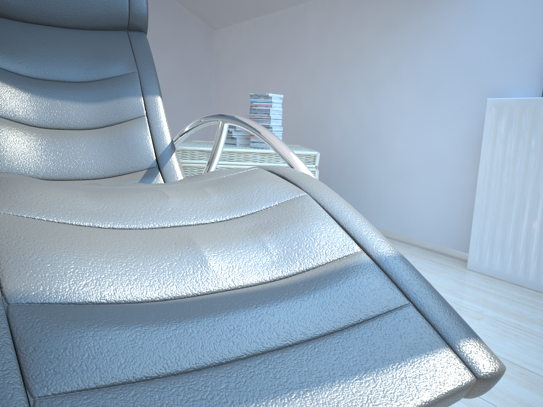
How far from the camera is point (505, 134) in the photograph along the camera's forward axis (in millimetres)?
2051

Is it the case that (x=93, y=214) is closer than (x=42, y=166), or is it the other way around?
(x=93, y=214)

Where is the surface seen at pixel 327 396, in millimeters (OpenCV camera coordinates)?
(61, 212, 517)

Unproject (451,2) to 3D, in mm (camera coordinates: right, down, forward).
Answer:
(910, -1017, 2376)

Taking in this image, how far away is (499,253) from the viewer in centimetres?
211

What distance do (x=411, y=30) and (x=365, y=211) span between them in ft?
3.58

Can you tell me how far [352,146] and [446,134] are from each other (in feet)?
2.32

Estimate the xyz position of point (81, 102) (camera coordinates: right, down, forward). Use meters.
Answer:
(-0.64, -0.34, 1.59)

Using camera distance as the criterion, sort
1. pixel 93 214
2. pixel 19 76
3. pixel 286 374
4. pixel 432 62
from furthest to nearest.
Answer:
pixel 432 62, pixel 19 76, pixel 93 214, pixel 286 374

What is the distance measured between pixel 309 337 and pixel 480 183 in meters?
1.83

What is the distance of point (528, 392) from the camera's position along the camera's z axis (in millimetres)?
1198

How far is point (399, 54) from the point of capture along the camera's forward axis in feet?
8.77

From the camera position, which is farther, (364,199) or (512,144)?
(364,199)

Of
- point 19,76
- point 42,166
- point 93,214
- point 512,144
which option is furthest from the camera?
point 512,144

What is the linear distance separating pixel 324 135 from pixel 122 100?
73.2 inches

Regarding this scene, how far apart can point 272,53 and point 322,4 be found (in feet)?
2.15

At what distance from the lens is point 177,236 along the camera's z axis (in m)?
0.72

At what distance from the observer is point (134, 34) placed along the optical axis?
184cm

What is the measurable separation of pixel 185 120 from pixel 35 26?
290cm

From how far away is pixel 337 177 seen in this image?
10.4ft

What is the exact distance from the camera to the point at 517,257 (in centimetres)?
204

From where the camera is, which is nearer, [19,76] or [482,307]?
[19,76]

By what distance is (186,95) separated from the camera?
4.53m
